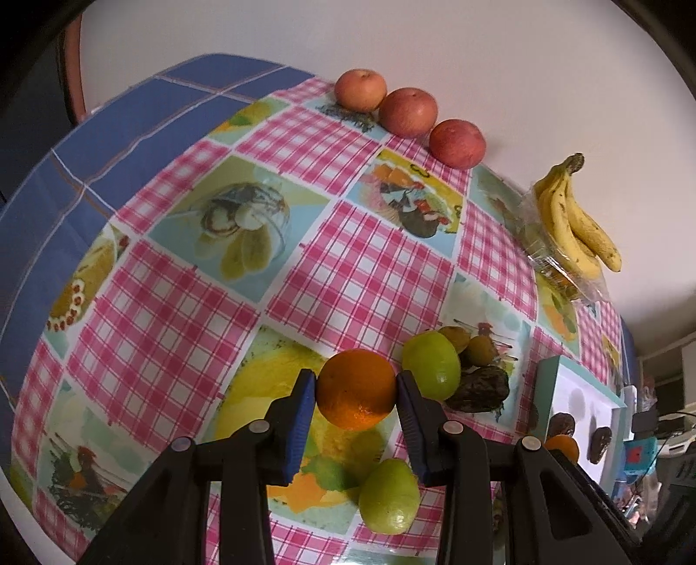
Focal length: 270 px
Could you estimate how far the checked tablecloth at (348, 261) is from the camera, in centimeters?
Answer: 21.1 cm
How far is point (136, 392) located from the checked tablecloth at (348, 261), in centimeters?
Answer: 18.8 cm
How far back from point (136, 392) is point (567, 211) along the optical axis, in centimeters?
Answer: 12.3 cm
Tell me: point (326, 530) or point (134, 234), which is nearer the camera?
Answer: point (326, 530)
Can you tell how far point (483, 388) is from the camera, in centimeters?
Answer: 17.9 cm
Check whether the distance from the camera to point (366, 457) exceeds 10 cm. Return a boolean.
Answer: true
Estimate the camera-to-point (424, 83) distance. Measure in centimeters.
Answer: 29.2 cm
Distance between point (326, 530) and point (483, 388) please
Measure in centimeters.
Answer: 15.5 cm
